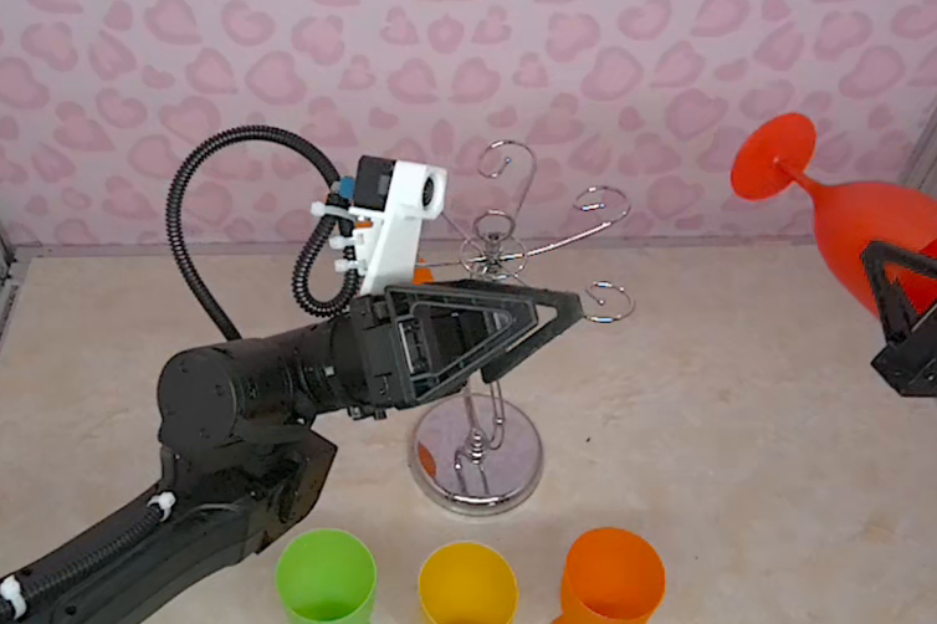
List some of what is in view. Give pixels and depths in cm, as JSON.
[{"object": "yellow wine glass", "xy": [469, 594], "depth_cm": 81.3}]
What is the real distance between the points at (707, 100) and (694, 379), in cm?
33.1
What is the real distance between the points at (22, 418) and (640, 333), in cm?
73.9
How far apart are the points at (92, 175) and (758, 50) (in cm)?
81.2
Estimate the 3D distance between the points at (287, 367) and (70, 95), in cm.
68.9
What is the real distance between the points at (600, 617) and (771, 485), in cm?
36.5
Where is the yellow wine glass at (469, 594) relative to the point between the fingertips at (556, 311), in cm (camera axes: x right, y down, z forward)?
-2.4, 24.3, 30.0
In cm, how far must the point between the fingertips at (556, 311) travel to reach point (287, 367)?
15.8
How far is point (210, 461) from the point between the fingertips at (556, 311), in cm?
21.0
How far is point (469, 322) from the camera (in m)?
0.581
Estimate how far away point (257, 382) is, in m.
0.517
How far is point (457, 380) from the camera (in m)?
0.489
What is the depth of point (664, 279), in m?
1.227
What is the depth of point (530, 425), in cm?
103.4
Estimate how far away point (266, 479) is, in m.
0.573
